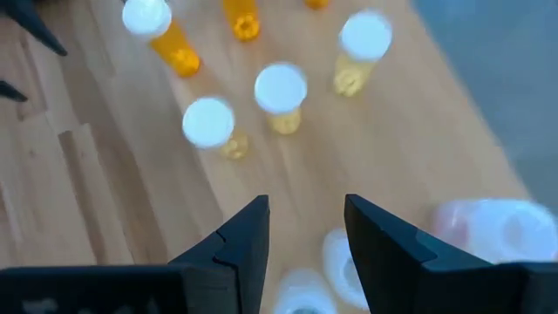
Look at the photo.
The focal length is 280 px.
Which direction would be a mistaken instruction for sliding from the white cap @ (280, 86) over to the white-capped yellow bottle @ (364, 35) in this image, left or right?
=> Left.
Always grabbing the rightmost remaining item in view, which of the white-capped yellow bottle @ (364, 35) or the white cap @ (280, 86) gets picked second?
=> The white cap.
